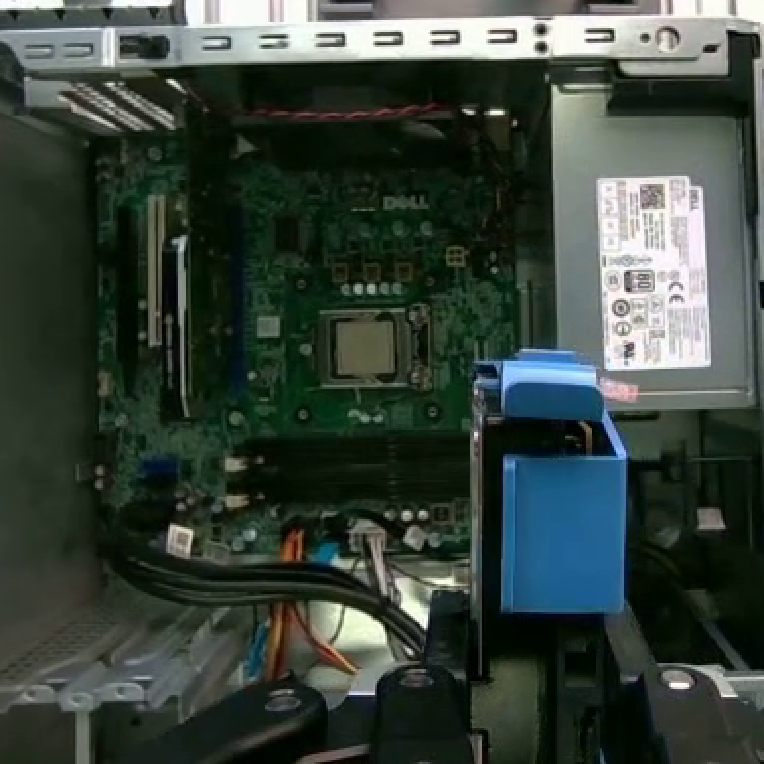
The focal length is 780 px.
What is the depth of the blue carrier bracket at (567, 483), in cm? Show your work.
Physical span ≈ 1.9 cm
Endpoints: (502, 483), (624, 483)
Apparent span = 624 − 502 = 122 px
Depth = focal length × physical span ÷ apparent span = 780 × 1.9 ÷ 122 = 12.1 cm
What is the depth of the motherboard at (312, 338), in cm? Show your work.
Physical span ≈ 24.1 cm
Endpoints: (99, 338), (516, 338)
Apparent span = 516 − 99 = 417 px
Depth = focal length × physical span ÷ apparent span = 780 × 24.1 ÷ 417 = 45.1 cm
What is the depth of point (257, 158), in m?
0.45
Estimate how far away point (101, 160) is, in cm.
45.0
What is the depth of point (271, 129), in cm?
32.2
